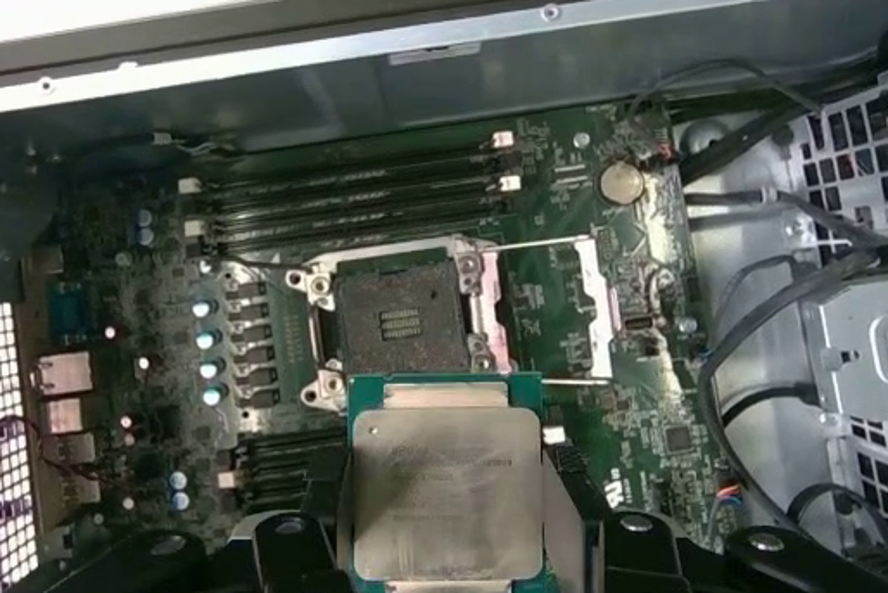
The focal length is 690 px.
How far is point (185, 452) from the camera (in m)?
0.322
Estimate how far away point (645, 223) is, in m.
0.327
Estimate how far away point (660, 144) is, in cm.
32.8
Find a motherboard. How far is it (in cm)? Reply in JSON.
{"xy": [222, 289], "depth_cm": 32.8}
